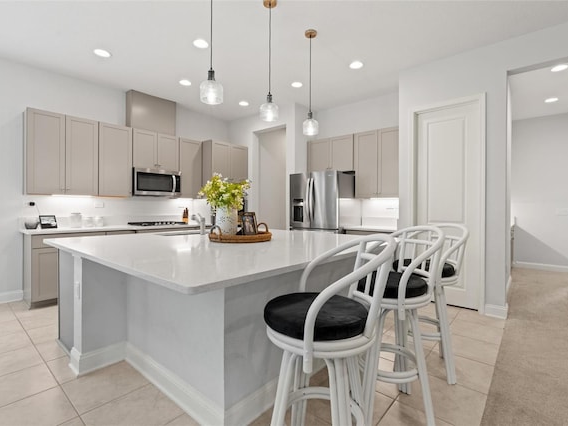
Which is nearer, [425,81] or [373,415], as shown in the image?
[373,415]

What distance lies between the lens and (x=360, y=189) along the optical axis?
14.9ft

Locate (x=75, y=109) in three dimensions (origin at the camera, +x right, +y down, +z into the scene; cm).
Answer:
(-279, -139, 408)

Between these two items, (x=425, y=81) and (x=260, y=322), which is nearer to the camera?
(x=260, y=322)

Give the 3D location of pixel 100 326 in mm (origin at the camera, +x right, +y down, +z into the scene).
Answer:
(-1243, 768, 2062)

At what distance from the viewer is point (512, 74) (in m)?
3.17

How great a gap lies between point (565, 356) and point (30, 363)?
3898mm

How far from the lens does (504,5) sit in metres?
2.55

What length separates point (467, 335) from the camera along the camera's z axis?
263cm

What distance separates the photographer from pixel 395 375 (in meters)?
1.43

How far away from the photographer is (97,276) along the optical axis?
2019 millimetres

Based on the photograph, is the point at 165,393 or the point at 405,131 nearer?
the point at 165,393

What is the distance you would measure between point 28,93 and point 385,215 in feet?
16.5

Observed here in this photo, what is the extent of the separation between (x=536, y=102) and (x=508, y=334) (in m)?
4.02

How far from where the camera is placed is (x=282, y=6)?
2.61 metres

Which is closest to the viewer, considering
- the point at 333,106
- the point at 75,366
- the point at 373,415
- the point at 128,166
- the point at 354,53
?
the point at 373,415

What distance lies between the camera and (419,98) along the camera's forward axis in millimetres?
3657

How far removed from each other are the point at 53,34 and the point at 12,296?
2.97 metres

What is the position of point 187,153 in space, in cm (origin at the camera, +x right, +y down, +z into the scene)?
(-159, -99, 501)

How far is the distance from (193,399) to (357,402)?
0.90 metres

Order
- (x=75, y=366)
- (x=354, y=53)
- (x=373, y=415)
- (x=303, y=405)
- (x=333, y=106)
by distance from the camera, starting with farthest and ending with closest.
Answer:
(x=333, y=106) > (x=354, y=53) > (x=75, y=366) > (x=373, y=415) > (x=303, y=405)

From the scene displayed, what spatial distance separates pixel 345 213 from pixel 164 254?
3.52 m

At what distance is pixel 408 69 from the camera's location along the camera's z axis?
374cm
